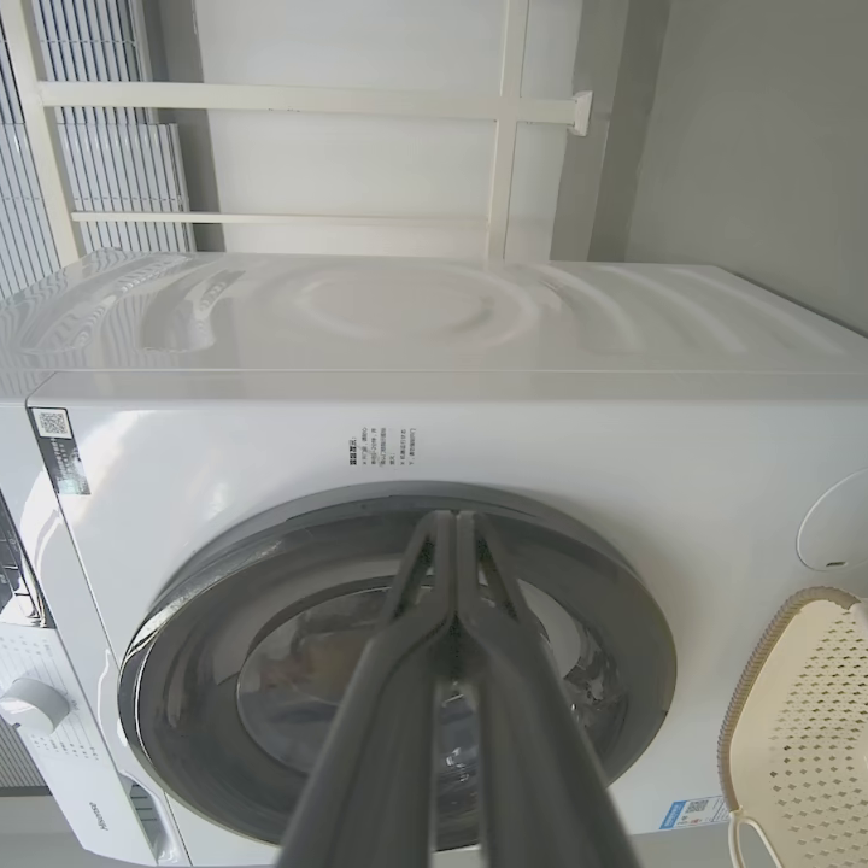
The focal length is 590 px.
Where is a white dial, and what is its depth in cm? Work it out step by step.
Pixel: (30, 707)
Opposite edges: (9, 688), (57, 725)
Span in pixels = √((57 - 9)² + (725 - 688)²) = 61 px
Real span ≈ 5.0 cm
Distance from the camera = focal length × real span / span in pixels = 590 × 5.0 / 61 = 48.4 cm
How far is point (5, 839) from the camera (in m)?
1.920
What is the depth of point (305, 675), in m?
0.528
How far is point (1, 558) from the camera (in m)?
0.421
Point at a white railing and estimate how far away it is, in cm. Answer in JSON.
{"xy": [46, 94], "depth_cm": 90.4}
